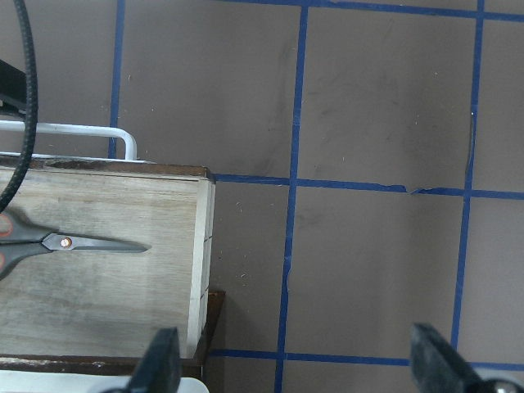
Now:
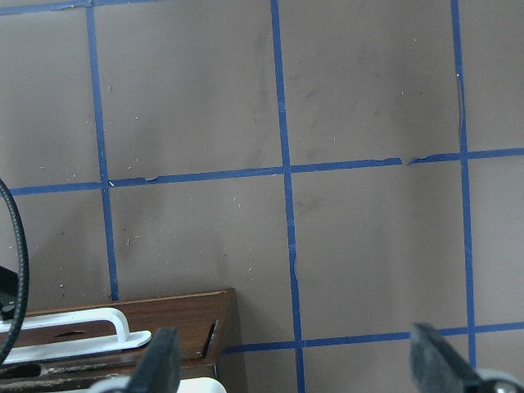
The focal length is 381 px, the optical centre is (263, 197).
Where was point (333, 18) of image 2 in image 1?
[359, 41]
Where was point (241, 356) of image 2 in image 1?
[222, 361]
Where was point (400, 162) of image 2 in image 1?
[405, 190]
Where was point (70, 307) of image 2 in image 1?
hidden
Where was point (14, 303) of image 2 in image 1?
moved
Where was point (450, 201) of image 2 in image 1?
[448, 235]
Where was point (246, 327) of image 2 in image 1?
[231, 332]
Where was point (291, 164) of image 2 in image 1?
[298, 177]
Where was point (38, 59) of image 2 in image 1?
[63, 38]
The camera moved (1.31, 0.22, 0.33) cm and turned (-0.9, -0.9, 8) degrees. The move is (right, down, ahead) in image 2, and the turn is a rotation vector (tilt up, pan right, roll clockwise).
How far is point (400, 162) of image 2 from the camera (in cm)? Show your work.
Match in image 1: (405, 190)
Lens distortion: small
With the camera's turn undone = (405, 190) rotated by (0.9, 0.9, -8) degrees = (409, 164)
Parallax in x = 409 − 400 = 9 px, too small to triangulate
Estimated depth ≈ 51.0 cm
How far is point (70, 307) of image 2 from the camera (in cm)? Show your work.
Match in image 1: hidden, so can't triangulate
Estimated depth ≈ 51.8 cm
